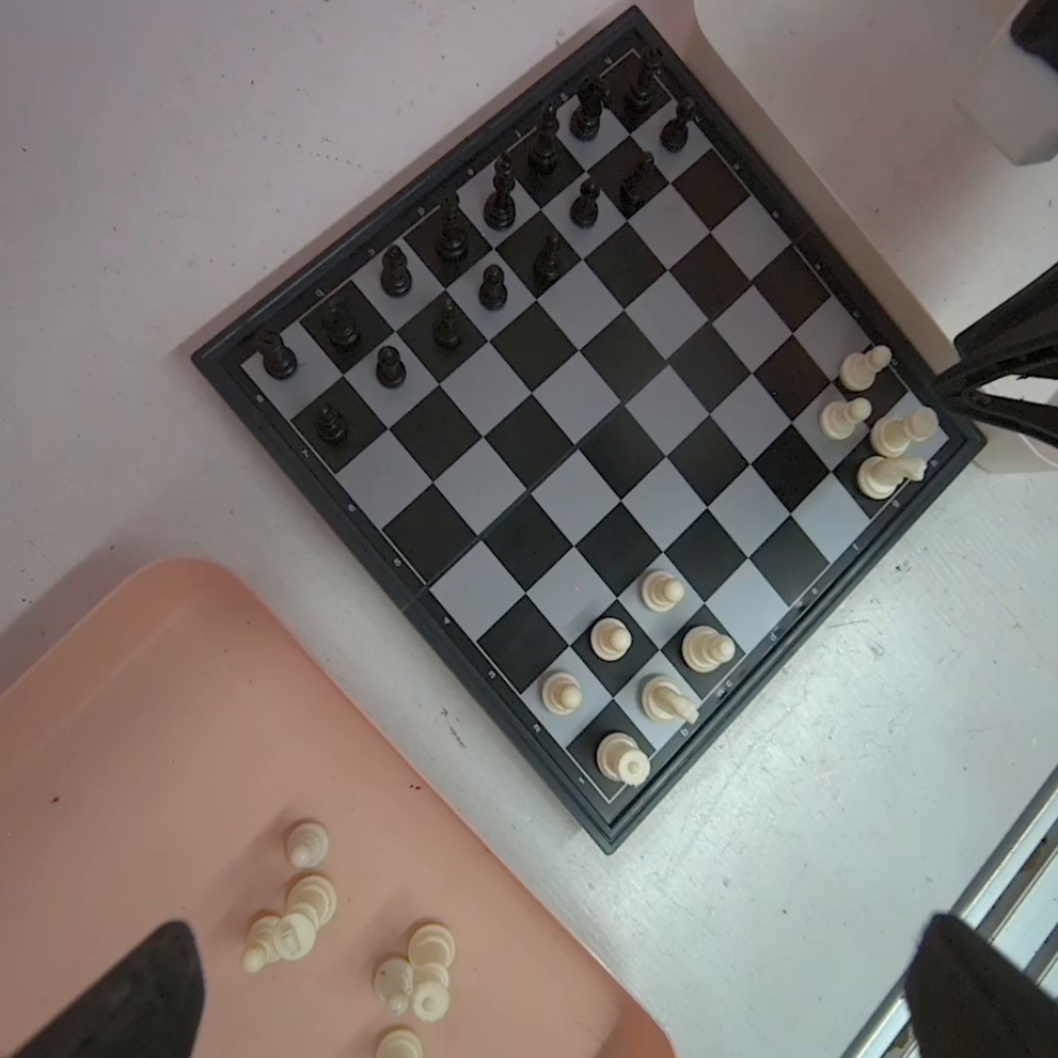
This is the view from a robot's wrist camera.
- how far between the black pawn @ (278,360) and the pink tray @ (99,818)
A: 800 millimeters
B: 181 millimeters
C: 297 millimeters
D: 487 millimeters
- B
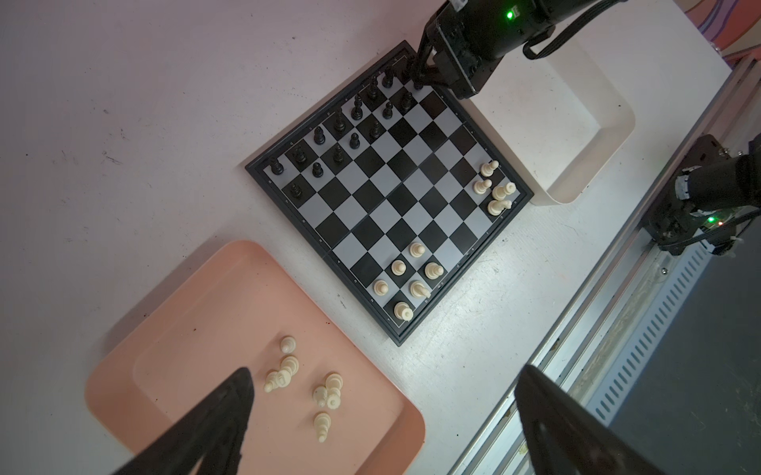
- how far between the pink tray @ (218,327) and the board @ (397,196)
A: 451 millimeters
B: 236 millimeters
C: 124 millimeters
D: 861 millimeters
- B
